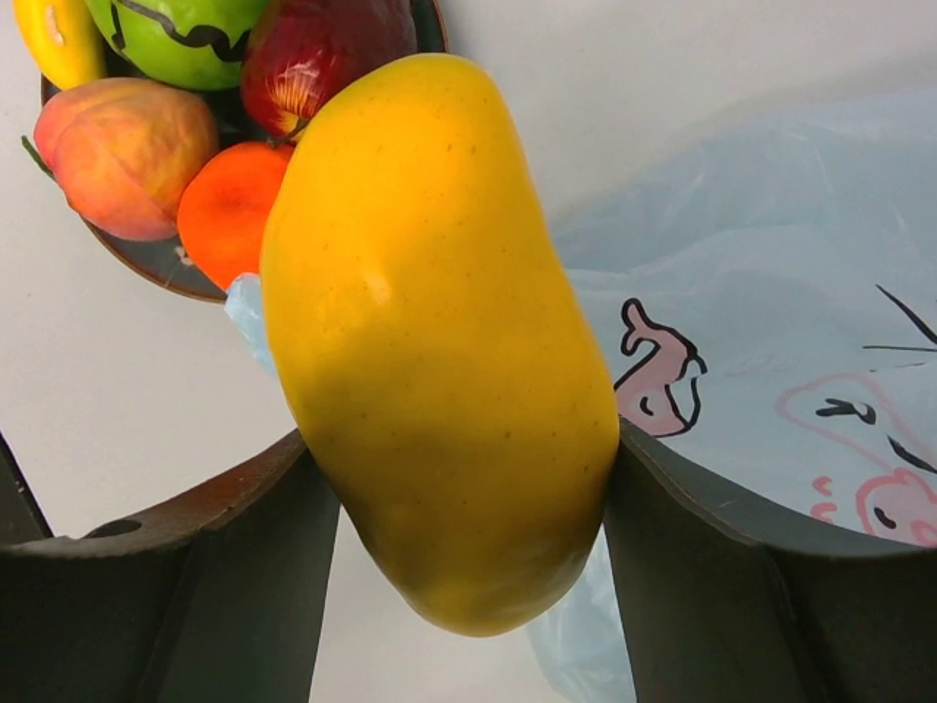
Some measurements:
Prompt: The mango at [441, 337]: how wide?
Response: ~58 mm.

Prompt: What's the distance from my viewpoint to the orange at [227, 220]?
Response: ~242 mm.

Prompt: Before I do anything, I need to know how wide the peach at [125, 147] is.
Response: ~66 mm.

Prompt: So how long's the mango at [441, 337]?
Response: ~116 mm.

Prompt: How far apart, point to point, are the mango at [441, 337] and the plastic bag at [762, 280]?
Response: ~147 mm.

